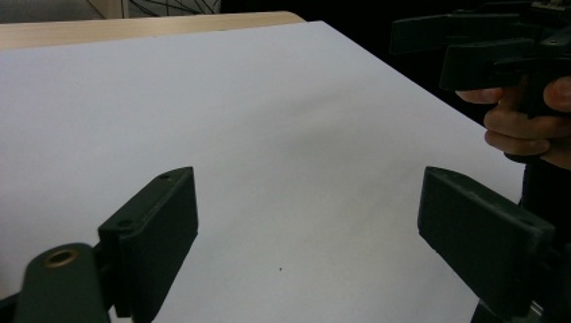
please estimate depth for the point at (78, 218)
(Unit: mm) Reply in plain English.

The camera is separated from the point at (78, 218) by 218mm.

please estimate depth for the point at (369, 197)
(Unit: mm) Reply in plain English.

The camera is separated from the point at (369, 197) by 327mm.

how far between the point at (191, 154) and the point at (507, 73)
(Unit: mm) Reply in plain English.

The 3D distance between the point at (191, 154) and the point at (507, 73) comes to 256mm.

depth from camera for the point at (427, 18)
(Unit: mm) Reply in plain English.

The camera sees the point at (427, 18) at a depth of 212mm.

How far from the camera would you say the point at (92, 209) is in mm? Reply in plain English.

From where the picture was taken, the point at (92, 209) is about 226mm away.

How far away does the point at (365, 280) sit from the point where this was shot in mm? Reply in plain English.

Along the camera's viewing axis, the point at (365, 280) is 254mm out.

